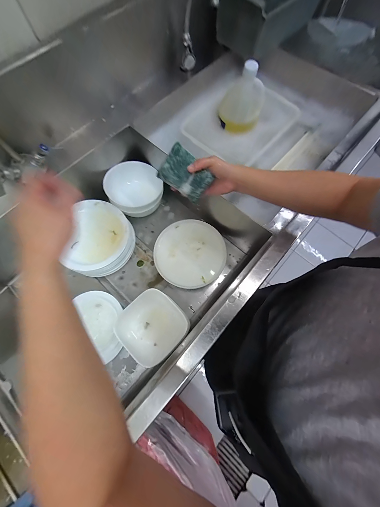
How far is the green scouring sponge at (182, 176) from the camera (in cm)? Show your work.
Endpoints: (166, 157), (204, 192)
Physical span ≈ 10.9 cm
Apparent span = sqrt((204 - 166)^2 + (192 - 157)^2) = 52 px
Focal length ≈ 200 px
Distance = focal length * physical span / apparent span = 200 * 10.9 / 52 = 41.9 cm
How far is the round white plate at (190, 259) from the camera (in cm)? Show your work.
Endpoints: (152, 254), (227, 254)
Physical span ≈ 24.6 cm
Apparent span = 227 - 152 = 75 px
Distance = focal length * physical span / apparent span = 200 * 24.6 / 75 = 65.6 cm
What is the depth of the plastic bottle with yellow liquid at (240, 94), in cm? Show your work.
Endpoints: (258, 64), (221, 126)
Physical span ≈ 23.6 cm
Apparent span = sqrt((258 - 221)^2 + (126 - 64)^2) = 72 px
Distance = focal length * physical span / apparent span = 200 * 23.6 / 72 = 65.6 cm
